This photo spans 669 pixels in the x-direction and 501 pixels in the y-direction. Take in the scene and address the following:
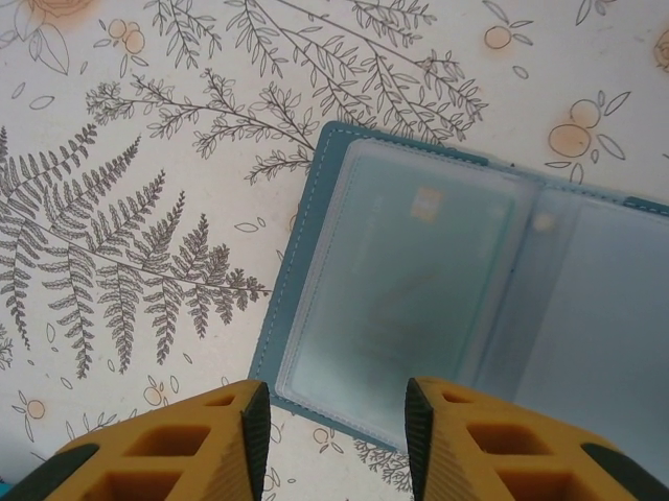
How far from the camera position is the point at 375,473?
14.6 cm

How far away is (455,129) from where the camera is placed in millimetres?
143

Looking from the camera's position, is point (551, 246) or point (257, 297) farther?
point (257, 297)

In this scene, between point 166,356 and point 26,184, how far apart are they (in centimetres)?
9.9

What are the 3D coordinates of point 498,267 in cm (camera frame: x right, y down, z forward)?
(5.3, 0.6, 13.4)

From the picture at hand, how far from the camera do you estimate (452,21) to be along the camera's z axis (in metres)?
0.14

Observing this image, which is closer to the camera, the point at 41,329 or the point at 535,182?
the point at 535,182

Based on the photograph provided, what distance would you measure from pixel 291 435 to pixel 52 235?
13.1 cm

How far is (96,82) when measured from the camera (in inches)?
6.76

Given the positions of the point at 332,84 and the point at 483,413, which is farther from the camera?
the point at 332,84

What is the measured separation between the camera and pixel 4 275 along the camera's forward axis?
0.18 metres

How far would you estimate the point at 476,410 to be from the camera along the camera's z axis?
0.242ft

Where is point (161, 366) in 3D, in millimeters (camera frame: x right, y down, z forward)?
(-69, 47, 163)

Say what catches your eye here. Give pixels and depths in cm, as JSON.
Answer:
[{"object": "card holder", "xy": [544, 313], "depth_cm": 13.1}]

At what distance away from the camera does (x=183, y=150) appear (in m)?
0.16

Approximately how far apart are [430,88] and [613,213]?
0.07 meters

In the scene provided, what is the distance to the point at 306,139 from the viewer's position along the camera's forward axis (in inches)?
6.05

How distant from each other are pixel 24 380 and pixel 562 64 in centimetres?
24.5
